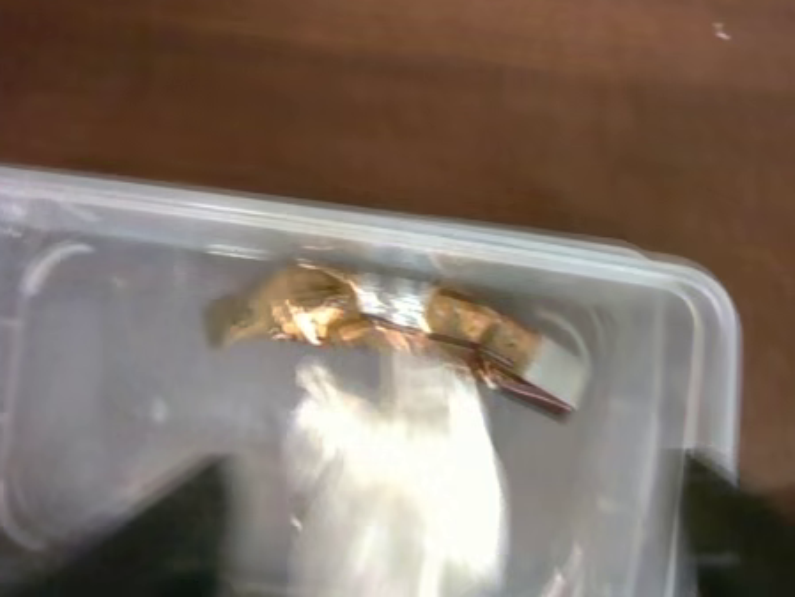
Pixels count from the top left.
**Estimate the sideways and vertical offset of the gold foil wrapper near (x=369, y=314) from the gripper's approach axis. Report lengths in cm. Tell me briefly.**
Go 3.7 cm to the left and 4.8 cm down.

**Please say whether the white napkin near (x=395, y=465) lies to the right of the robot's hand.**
No.

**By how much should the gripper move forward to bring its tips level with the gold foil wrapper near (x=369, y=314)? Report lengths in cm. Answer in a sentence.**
The forward offset of the gold foil wrapper near (x=369, y=314) from the gripper's fingertips along the gripper's pointing direction is 14.1 cm.

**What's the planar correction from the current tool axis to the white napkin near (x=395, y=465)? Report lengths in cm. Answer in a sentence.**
It's 2.8 cm to the left and 12.1 cm down in the gripper's frame.

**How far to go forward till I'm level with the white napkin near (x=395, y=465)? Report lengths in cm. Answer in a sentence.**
In the gripper's forward direction, the gap from the tips to the white napkin near (x=395, y=465) measures 12.9 cm.

